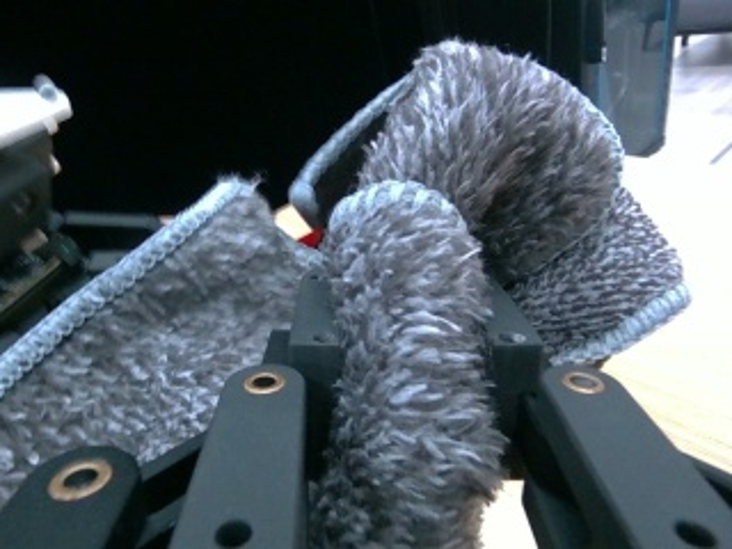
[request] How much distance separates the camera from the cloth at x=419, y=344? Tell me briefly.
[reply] Approximately 7.1 cm.
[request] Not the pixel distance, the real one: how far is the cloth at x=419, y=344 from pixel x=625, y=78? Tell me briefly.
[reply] About 189.1 cm.
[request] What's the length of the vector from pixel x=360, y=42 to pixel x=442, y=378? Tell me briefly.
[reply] About 135.7 cm apart.
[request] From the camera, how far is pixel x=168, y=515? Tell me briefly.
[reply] Looks like 6.3 cm.
